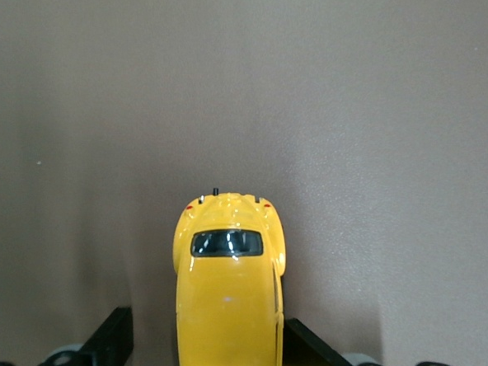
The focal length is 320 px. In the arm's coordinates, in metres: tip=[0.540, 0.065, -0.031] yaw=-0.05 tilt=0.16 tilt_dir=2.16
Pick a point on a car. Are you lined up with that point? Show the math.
Car: at (228, 292)
Where the gripper would land: (209, 317)
Error right in the image ≈ 0.017 m
Error up in the image ≈ 0.026 m
Image right, in the arm's axes = (cos(yaw), sin(yaw)) = (cos(-0.05), sin(-0.05)) = (0.999, -0.050)
Image up, in the arm's axes = (-sin(yaw), cos(yaw)) = (0.050, 0.999)
Move = error right × image right + error up × image up = 0.017 × (0.999, -0.050) + 0.026 × (0.050, 0.999) = (0.018, 0.025) m
New position = tip + move = (0.540, 0.065) + (0.018, 0.025) = (0.558, 0.090) m
Length of the move = √(0.018² + 0.025²) = 0.031 m
Lined up (within 0.02 m)? 0.031 ≥ 0.02, so no
